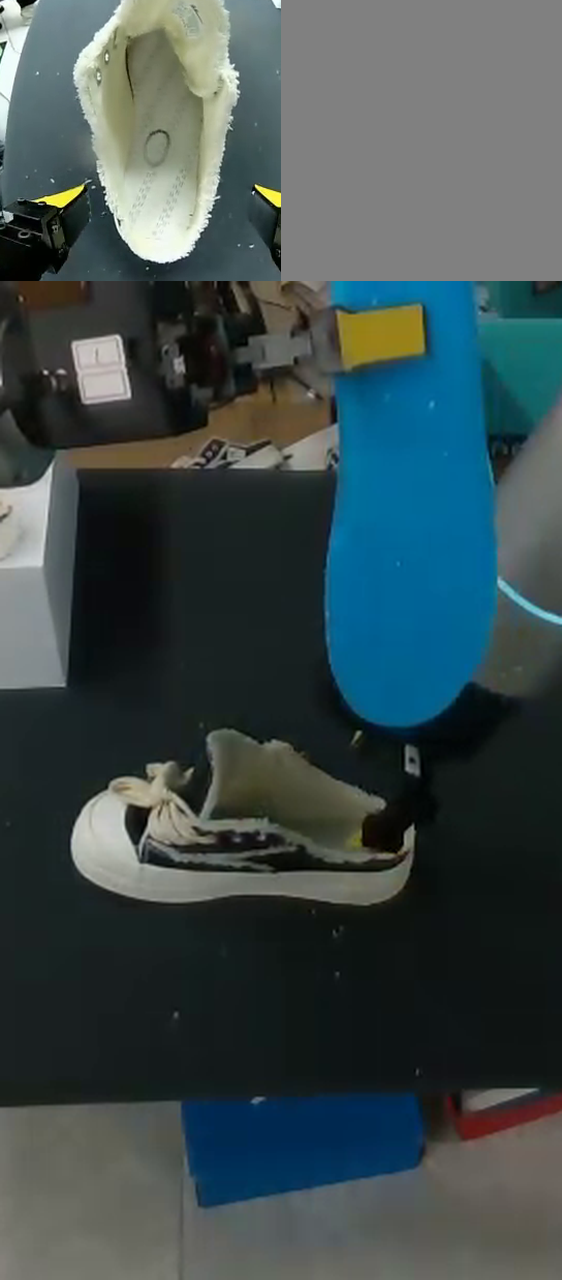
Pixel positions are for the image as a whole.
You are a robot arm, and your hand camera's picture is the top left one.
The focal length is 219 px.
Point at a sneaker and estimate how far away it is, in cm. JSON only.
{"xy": [161, 106], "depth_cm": 20.3}
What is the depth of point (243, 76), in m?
0.235
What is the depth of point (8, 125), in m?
0.192
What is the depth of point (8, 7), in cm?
119.7
